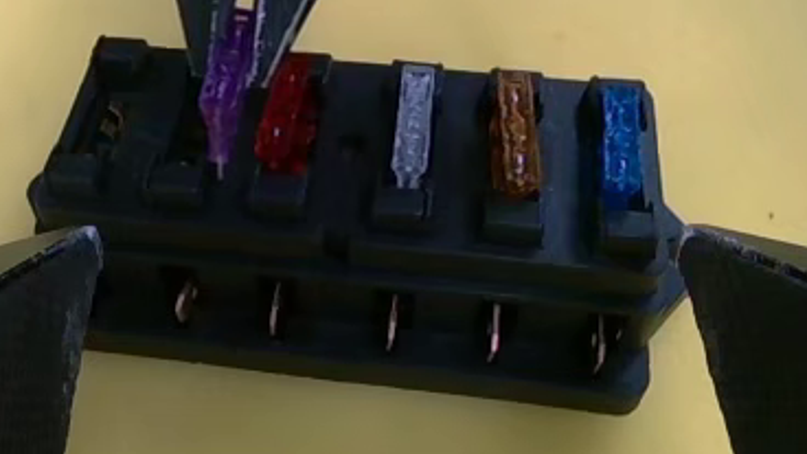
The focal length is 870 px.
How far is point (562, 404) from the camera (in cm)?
13.2
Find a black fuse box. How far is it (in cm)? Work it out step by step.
Location: (330, 270)
Opposite edges: (339, 378), (376, 66)
Apparent size = sqrt((376 - 339)^2 + (378 - 66)^2) = 314 px
True size ≈ 4.9 cm
Depth = focal length * true size / apparent size = 870 * 4.9 / 314 = 13.6 cm
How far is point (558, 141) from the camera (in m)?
0.131
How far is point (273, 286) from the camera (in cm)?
13.1
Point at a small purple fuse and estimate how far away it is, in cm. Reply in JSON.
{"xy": [231, 51], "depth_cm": 11.8}
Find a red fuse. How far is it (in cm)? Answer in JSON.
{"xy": [286, 139], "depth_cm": 12.4}
